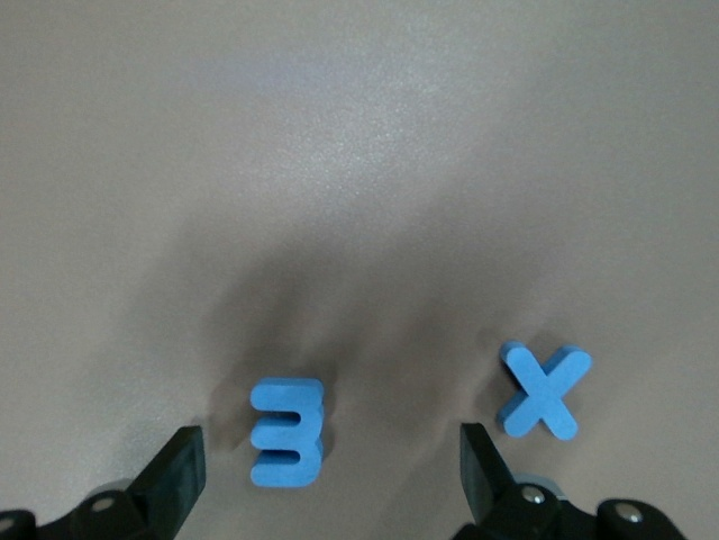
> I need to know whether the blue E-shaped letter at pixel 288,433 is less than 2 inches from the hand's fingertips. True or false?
True.
